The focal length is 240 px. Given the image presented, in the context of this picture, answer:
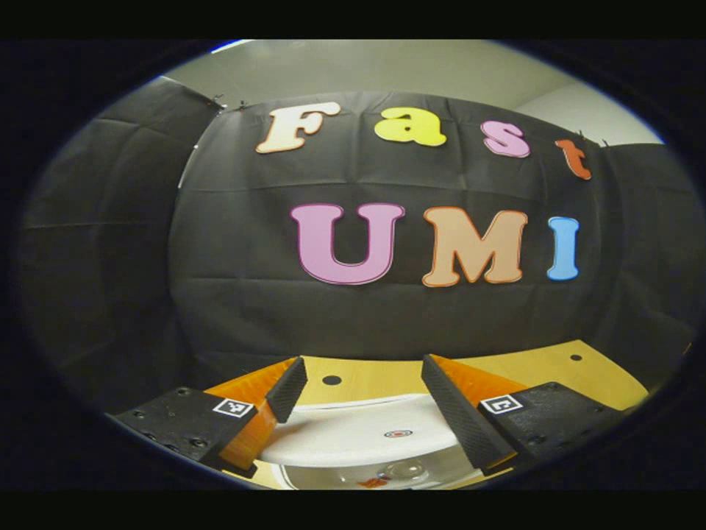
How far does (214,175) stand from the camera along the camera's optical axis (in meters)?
0.70

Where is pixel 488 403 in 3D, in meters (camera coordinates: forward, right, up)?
(0.068, 0.056, -0.065)

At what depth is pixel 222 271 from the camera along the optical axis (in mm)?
711

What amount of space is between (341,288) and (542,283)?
761mm

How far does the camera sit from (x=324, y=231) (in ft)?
2.29

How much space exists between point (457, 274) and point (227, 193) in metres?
0.84

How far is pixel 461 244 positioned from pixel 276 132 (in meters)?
0.81

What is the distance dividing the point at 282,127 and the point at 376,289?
0.76m

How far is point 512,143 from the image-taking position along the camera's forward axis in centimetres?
61.8

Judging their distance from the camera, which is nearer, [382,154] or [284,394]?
[284,394]

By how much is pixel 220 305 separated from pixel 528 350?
1.25 meters

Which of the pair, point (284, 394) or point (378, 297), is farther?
point (378, 297)

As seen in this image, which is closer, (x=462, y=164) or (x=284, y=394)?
(x=284, y=394)

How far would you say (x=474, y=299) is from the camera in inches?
27.25

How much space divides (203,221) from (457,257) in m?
0.89

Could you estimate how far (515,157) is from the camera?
620 mm

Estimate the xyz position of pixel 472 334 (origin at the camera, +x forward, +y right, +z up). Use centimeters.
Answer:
(71.1, 42.2, -28.1)

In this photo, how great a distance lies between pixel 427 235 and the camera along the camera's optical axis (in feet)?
2.23

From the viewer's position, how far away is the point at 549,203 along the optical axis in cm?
60.5

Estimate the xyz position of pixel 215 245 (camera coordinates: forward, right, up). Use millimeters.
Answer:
(705, -482, 78)

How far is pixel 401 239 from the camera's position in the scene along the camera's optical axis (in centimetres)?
68.5
